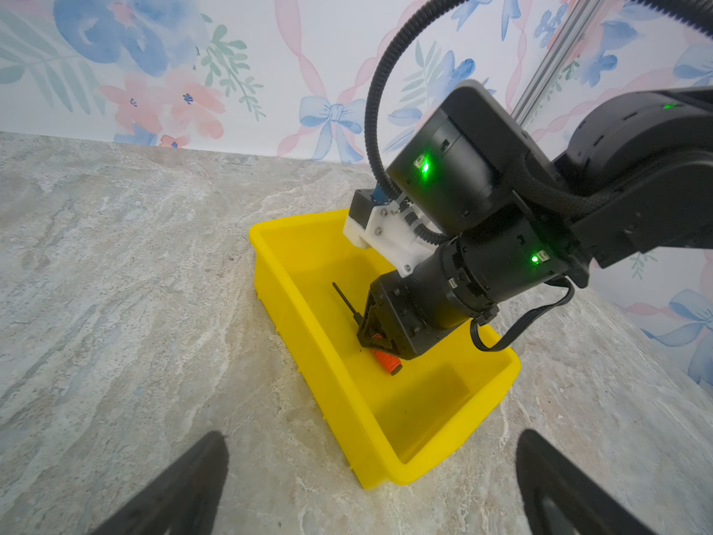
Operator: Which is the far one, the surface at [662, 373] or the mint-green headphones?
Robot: mint-green headphones not visible
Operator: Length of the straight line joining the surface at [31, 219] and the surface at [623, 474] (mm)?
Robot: 673 mm
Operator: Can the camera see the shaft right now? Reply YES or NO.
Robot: YES
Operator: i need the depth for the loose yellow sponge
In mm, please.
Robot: can't see any loose yellow sponge
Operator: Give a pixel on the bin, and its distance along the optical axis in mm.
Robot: [284, 320], 281 mm
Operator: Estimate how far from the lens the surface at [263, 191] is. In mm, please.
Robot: 456 mm
